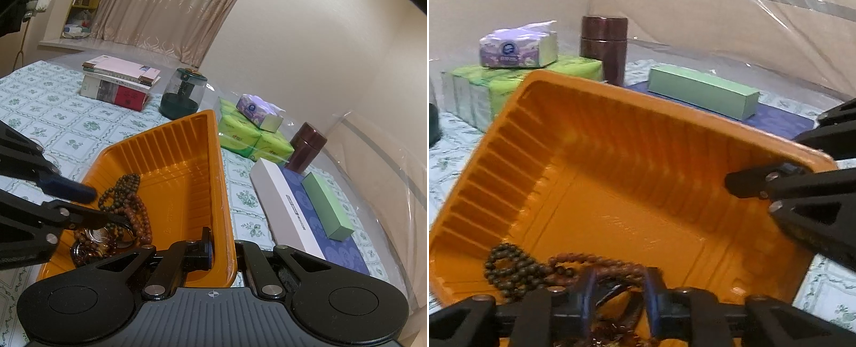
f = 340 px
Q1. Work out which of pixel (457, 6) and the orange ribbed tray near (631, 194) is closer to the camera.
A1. the orange ribbed tray near (631, 194)

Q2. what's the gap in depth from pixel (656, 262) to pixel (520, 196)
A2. 0.063 m

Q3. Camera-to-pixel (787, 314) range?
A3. 0.081 m

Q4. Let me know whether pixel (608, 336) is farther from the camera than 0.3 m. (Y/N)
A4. N

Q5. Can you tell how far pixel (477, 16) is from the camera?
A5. 1.234 m

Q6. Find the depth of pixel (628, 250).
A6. 0.252 m

